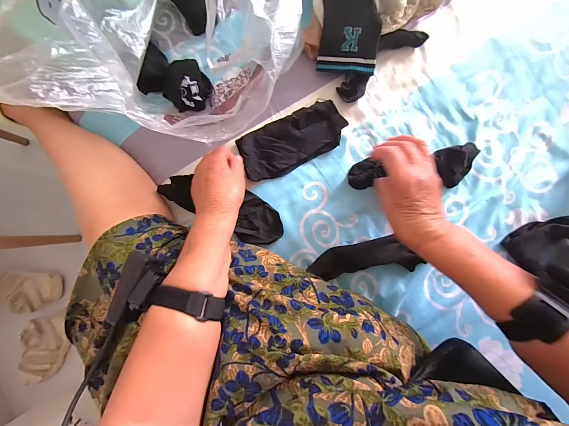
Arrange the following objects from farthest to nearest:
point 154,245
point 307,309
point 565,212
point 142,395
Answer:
point 565,212
point 154,245
point 307,309
point 142,395

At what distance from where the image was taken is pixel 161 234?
0.343m

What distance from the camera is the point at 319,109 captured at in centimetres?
39.6

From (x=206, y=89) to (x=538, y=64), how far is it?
1.600ft

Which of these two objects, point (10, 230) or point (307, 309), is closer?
point (307, 309)

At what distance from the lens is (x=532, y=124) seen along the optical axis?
39.4cm

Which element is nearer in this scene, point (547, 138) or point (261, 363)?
point (261, 363)

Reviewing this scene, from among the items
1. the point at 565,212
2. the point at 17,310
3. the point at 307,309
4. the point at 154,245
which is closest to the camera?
the point at 307,309

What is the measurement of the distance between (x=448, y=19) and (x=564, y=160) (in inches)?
10.66

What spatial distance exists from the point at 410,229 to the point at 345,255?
4.19 inches

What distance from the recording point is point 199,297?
0.269 m

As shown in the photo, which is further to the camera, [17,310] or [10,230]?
[10,230]

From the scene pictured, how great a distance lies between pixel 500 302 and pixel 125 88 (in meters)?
0.486

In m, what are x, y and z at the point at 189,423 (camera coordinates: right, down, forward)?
(-0.086, 0.191, 0.243)

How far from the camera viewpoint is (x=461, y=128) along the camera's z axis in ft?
1.308

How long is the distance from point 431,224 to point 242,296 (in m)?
0.225

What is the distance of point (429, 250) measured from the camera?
29.1 centimetres

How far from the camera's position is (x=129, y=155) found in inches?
16.97

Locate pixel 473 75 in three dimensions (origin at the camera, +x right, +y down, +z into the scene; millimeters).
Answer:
(282, -206, 402)

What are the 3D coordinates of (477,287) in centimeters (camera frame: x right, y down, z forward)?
(19.6, 7.5, 27.3)

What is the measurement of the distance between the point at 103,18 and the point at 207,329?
39.0 centimetres

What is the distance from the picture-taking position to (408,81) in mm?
411

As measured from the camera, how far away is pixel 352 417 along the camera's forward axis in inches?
6.49
